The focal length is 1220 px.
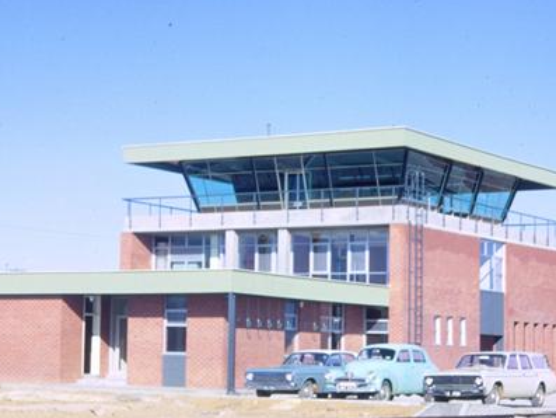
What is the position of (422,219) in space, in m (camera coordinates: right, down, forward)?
(6.30, 0.46, 53.35)

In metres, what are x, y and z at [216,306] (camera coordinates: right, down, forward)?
(-2.22, 3.50, 43.73)

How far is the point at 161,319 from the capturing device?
4522cm

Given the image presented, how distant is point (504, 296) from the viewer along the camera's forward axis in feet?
197

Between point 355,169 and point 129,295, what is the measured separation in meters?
13.9

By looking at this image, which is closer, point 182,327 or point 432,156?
point 182,327

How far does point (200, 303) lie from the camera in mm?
44071

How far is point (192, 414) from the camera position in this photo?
33.1 metres

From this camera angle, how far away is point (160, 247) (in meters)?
60.1

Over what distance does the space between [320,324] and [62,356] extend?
10.4 meters

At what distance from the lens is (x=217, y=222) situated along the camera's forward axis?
57716 millimetres

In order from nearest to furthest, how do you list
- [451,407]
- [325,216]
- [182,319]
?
[451,407] < [182,319] < [325,216]

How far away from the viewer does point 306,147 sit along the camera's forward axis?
55246mm

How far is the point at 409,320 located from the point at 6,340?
55.1 feet

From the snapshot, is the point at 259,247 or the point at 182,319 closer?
the point at 182,319

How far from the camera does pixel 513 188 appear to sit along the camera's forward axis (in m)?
63.2

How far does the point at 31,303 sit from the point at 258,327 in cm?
935

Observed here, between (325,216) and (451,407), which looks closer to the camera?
(451,407)

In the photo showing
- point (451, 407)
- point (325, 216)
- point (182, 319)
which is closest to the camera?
point (451, 407)

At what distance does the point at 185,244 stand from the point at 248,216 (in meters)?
4.12

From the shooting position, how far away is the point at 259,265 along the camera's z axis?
5684 cm

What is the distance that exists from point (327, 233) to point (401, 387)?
18.1m

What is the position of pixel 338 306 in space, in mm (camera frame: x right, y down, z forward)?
(2523, 4077, 50966)
